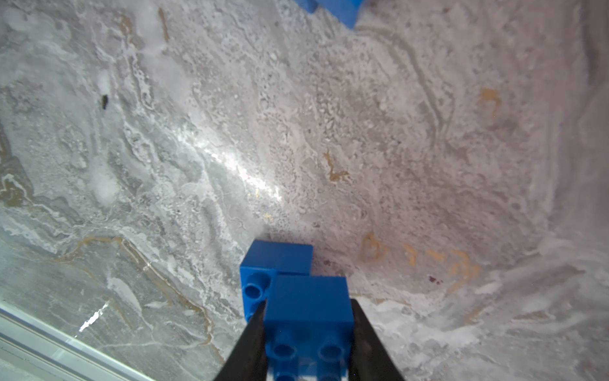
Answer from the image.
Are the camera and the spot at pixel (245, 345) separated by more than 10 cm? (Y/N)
N
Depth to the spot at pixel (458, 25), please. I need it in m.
Around 0.075 m.
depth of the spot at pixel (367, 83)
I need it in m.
Maybe 0.084 m.
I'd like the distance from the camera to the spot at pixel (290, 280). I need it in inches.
Estimated at 3.4 in.
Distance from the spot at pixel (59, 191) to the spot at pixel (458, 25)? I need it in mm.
Approximately 199 mm.
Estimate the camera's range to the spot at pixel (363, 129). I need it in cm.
Roughly 9.0 cm.
